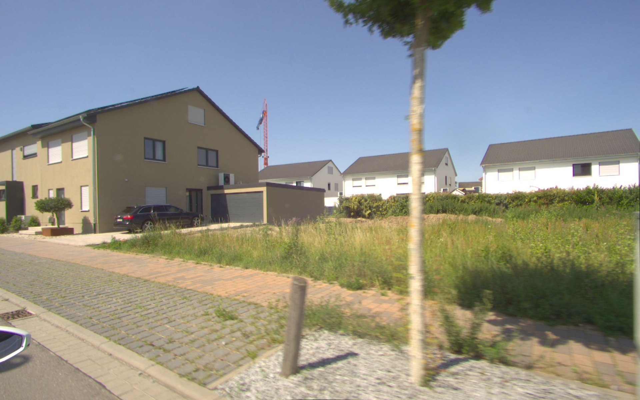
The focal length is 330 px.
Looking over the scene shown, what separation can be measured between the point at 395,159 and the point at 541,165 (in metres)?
19.3

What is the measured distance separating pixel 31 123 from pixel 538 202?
36.2 m

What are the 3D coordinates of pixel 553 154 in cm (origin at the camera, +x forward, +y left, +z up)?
(3623, -2583, 544)

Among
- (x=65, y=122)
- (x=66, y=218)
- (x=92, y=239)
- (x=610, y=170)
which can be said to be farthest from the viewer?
(x=610, y=170)

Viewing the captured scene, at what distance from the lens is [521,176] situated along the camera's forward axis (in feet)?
123

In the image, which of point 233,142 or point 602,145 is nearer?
point 233,142

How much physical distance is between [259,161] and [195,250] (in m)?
20.0

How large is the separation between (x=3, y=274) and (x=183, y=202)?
48.1 ft

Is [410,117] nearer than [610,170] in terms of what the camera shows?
Yes

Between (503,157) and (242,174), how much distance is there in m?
31.5

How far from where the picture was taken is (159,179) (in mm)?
20526

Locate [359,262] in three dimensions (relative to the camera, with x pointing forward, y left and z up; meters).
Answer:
(6.56, -0.79, -1.08)

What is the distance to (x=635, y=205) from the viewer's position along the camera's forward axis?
74.5 ft

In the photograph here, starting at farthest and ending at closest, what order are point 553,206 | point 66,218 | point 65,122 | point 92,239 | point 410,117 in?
point 553,206 → point 66,218 → point 65,122 → point 92,239 → point 410,117

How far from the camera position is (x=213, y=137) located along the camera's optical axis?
956 inches

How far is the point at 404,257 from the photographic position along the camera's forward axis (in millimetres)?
6643

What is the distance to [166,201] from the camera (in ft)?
69.0

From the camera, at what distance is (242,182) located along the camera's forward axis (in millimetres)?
26698

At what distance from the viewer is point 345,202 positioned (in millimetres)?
35313

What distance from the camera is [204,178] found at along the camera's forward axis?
77.3 ft

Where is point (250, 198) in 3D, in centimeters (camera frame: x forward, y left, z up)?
(2175, 467, 47)

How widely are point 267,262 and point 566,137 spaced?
4575 cm

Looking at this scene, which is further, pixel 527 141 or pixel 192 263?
pixel 527 141
